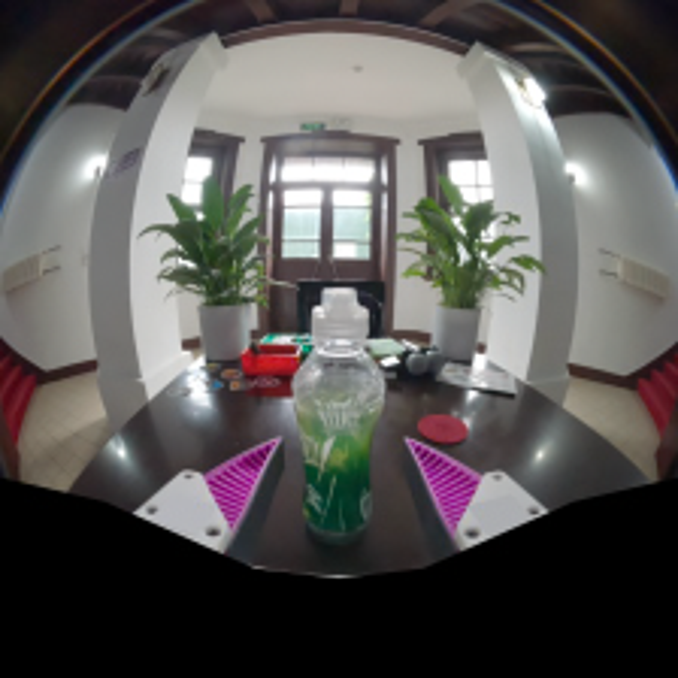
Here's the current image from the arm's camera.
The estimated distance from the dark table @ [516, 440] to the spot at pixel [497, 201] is 4.9 ft.
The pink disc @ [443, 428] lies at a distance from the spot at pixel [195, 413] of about 1.5 ft.
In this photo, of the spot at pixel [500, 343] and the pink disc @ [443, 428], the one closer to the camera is the pink disc @ [443, 428].
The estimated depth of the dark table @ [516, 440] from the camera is 1.1 ft.
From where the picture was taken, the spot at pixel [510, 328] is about 4.2 ft away.
